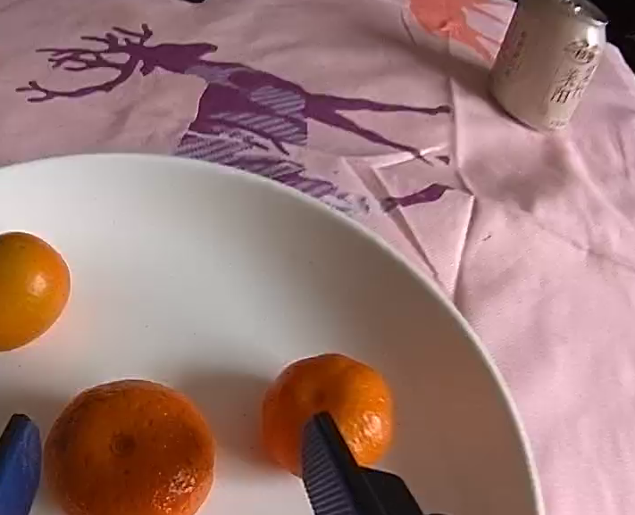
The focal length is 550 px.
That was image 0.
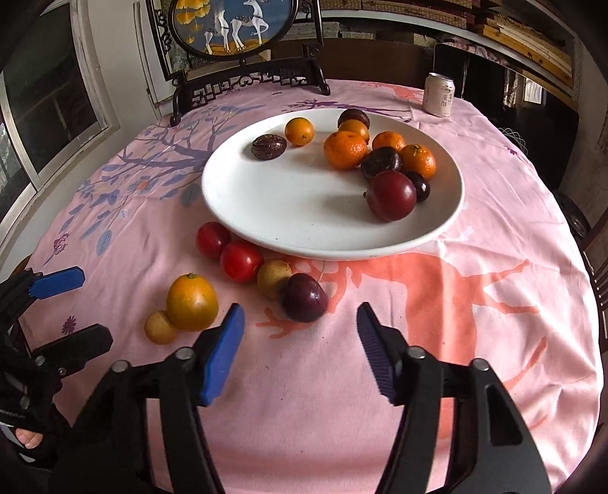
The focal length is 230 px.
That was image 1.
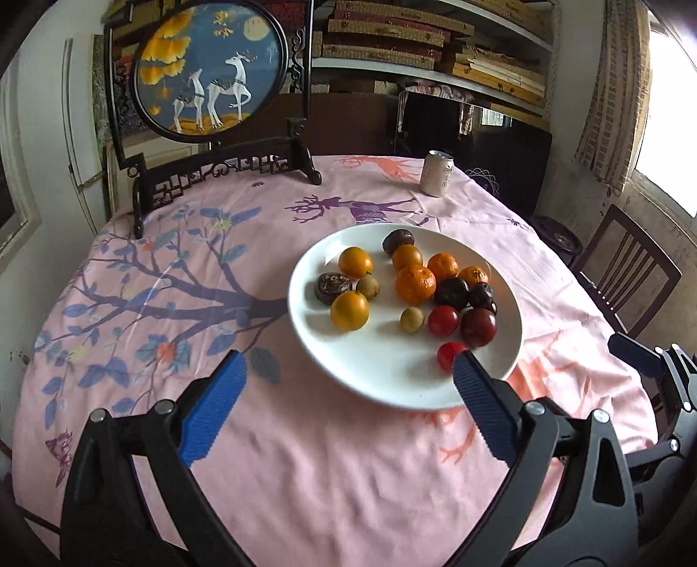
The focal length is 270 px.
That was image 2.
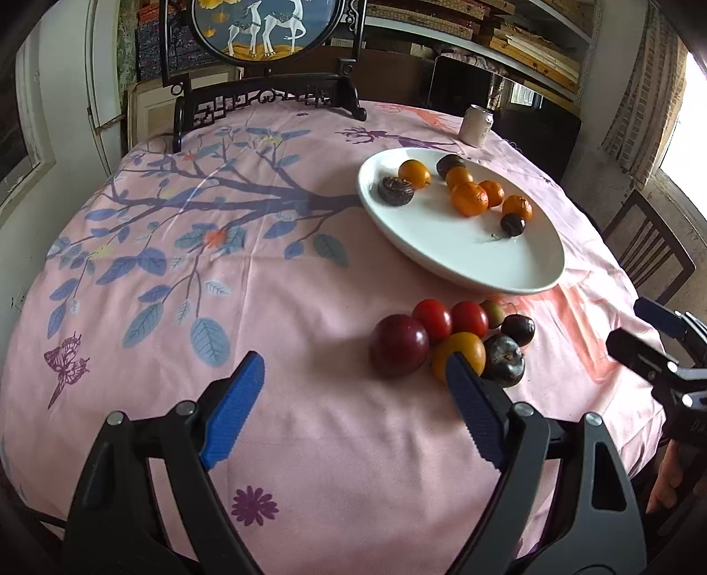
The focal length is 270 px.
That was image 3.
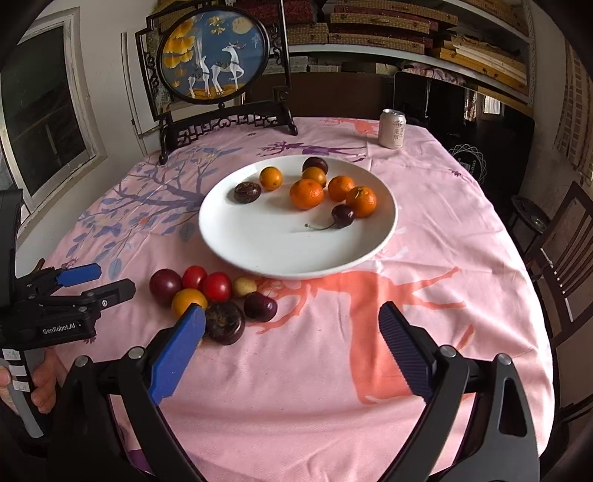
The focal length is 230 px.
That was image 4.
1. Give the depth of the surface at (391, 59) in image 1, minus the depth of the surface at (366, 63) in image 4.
-0.174 m
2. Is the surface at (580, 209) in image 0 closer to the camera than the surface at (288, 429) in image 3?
No
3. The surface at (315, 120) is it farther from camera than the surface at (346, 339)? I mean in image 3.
Yes
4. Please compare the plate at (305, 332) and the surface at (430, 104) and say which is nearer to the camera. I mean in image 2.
The plate at (305, 332)
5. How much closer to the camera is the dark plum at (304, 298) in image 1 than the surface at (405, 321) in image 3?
0.031 m
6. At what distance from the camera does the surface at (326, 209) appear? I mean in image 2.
0.439 m
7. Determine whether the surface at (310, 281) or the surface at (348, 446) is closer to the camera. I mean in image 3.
The surface at (348, 446)
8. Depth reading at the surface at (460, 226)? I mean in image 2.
0.435 m
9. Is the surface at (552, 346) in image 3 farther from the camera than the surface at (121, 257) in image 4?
No
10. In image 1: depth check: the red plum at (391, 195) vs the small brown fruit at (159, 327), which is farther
The red plum
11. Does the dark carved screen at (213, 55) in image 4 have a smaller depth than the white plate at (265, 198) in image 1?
No
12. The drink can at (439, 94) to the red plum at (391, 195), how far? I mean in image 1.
0.374 m
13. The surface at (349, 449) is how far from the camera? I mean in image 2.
0.181 m
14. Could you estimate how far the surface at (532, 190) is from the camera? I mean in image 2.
1.251 m
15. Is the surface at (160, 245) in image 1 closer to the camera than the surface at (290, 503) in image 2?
No
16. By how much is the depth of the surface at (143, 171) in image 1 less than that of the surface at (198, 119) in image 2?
0.061 m
